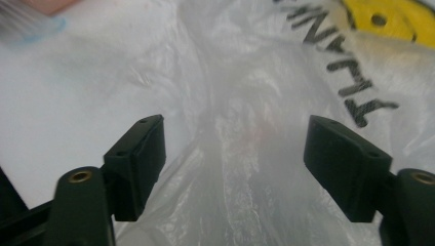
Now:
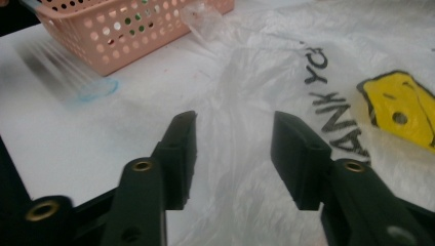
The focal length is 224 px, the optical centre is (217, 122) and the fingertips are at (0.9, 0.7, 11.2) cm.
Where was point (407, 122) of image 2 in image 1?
[386, 23]
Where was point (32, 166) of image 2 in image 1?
out of view
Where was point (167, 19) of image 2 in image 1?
out of view
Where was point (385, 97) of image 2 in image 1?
[361, 0]
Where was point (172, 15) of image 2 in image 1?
out of view
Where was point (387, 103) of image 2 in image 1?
[364, 5]
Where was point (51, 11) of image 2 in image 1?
out of view
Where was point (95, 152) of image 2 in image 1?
[41, 84]
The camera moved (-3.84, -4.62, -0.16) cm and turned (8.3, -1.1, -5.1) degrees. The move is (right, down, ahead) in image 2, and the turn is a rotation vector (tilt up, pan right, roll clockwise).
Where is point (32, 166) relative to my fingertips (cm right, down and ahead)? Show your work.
Same point in image 1: out of view, so can't triangulate
Estimated depth ≈ 20.3 cm
Right of the camera = (x - centre x) · depth / focal length = (32 - 217) · 20.3 / 224 = -16.8 cm
Down from the camera = (y - centre y) · depth / focal length = (166 - 122) · 20.3 / 224 = 4.0 cm
From the fingertips = (right, down, depth) - fingertips = (-16.8, 4.0, 20.3) - (0.9, 0.7, 11.2) = (-17.7, 3.3, 9.1) cm
Between the fingers? no
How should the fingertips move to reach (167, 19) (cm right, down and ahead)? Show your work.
Same point in image 1: out of view, so can't triangulate
Estimated depth ≈ 31.3 cm
Right of the camera = (x - centre x) · depth / focal length = (167 - 217) · 31.3 / 224 = -7.0 cm
Down from the camera = (y - centre y) · depth / focal length = (19 - 122) · 31.3 / 224 = -14.4 cm
From the fingertips = (right, down, depth) - fingertips = (-7.0, -14.4, 31.3) - (0.9, 0.7, 11.2) = (-7.9, -15.1, 20.1) cm
Between the fingers? no
